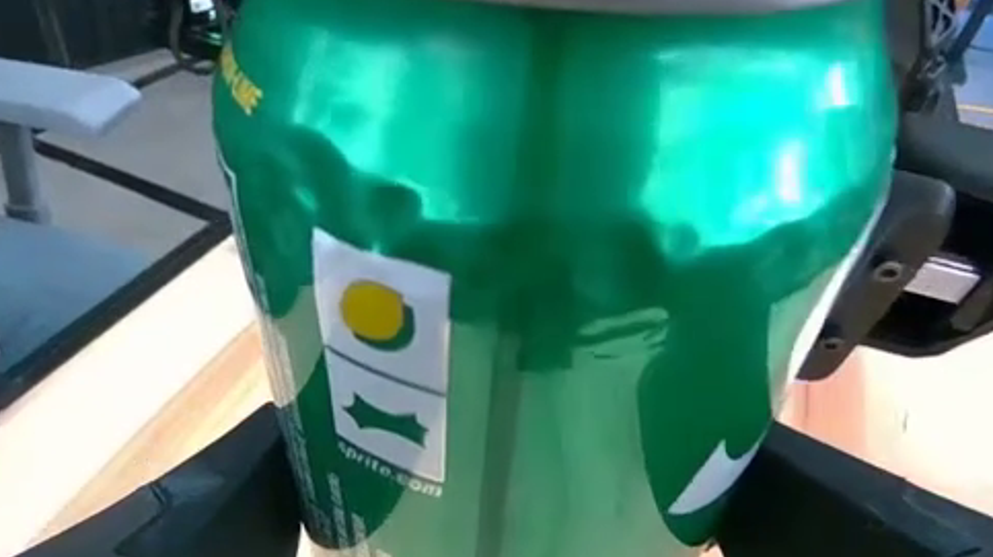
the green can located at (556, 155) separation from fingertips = 3 inches.
